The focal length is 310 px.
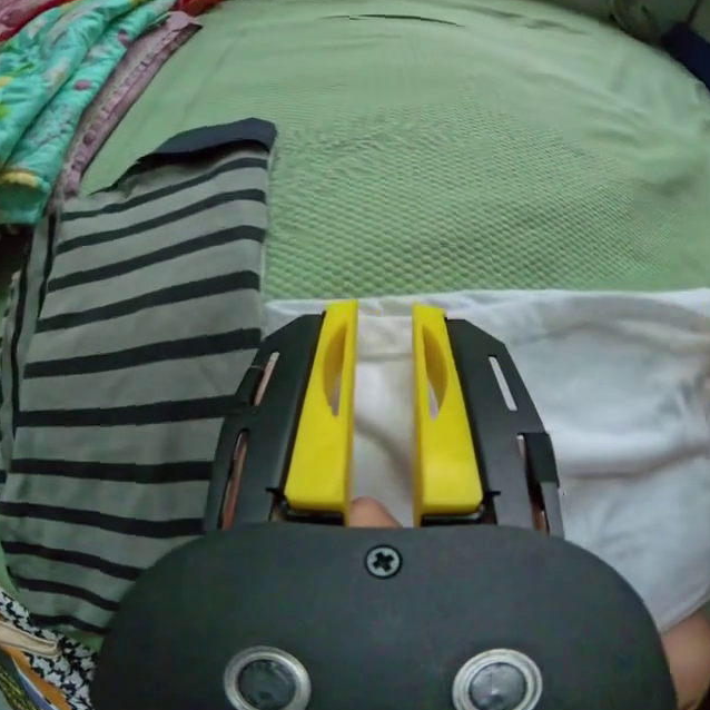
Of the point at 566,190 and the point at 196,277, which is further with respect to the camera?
the point at 566,190

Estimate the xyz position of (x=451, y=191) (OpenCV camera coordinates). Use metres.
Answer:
(0.082, -0.142, 0.241)

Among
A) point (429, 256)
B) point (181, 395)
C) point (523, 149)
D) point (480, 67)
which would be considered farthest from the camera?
point (480, 67)

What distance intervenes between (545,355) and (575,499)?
0.114m

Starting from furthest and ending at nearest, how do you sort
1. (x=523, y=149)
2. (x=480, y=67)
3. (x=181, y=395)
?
(x=480, y=67) → (x=523, y=149) → (x=181, y=395)

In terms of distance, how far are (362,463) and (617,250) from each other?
0.992 ft

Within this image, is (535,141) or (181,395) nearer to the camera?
(181,395)

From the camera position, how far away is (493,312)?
210 mm

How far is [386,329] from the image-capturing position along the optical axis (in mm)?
194

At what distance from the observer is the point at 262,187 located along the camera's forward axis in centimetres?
23.0

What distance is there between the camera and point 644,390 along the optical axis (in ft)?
0.638

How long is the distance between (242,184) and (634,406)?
1.228ft

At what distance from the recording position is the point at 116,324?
20.2 cm

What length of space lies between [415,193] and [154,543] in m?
0.341

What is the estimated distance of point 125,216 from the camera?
231 millimetres

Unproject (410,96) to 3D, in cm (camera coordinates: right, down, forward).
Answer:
(5.7, -30.2, 28.6)

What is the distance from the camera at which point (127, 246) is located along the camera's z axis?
0.723ft

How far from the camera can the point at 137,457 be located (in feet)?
0.605

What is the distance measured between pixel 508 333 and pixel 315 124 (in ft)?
0.933

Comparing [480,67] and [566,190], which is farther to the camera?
[480,67]

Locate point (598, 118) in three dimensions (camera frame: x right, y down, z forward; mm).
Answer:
(353, -345, 285)

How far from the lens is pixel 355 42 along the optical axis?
33.9 cm

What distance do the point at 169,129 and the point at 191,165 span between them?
6.11 inches
